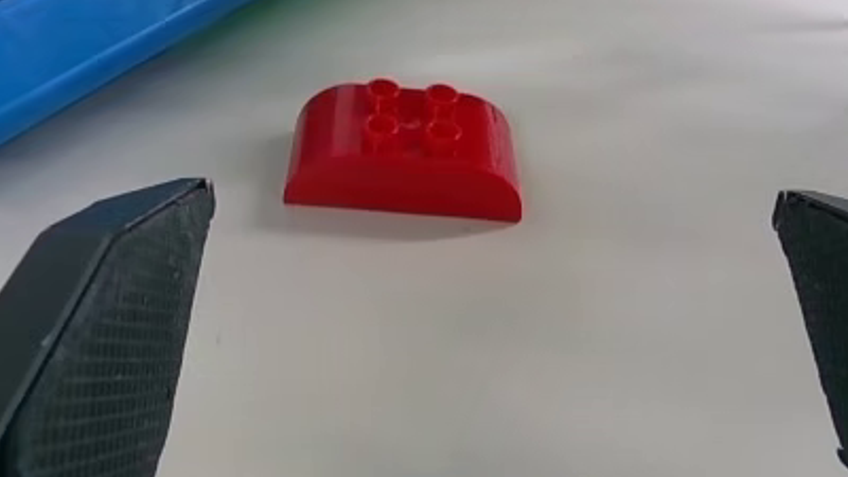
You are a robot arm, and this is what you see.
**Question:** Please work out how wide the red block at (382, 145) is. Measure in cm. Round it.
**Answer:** 3cm or so.

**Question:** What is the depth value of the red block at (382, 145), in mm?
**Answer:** Roughly 211mm from the viewpoint.

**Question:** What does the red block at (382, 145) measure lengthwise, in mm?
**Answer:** About 57mm, I think.

